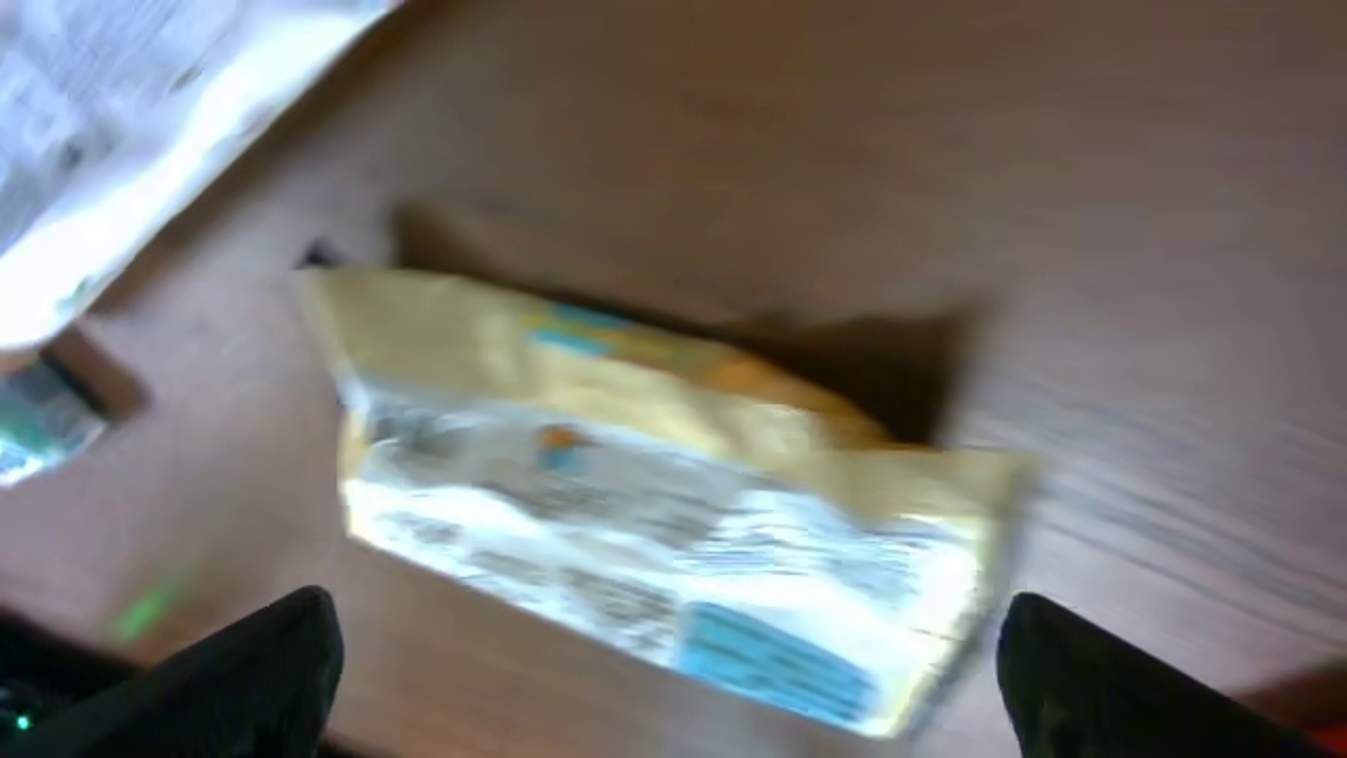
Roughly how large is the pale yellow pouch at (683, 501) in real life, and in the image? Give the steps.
True size ≈ 18.8 cm
Edges: (335, 372), (984, 614)
Size in pixels = √((984 - 335)² + (614 - 372)²) = 693 px
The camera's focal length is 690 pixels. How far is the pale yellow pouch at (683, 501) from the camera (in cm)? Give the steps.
Distance = focal length × true size / size in pixels = 690 × 18.8 / 693 = 18.7 cm
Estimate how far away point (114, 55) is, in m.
0.160
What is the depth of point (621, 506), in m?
0.193
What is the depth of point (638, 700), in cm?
30.5
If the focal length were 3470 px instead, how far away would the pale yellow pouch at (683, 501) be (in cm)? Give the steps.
Distance = focal length × true size / size in pixels = 3470 × 18.8 / 693 = 94.1 cm
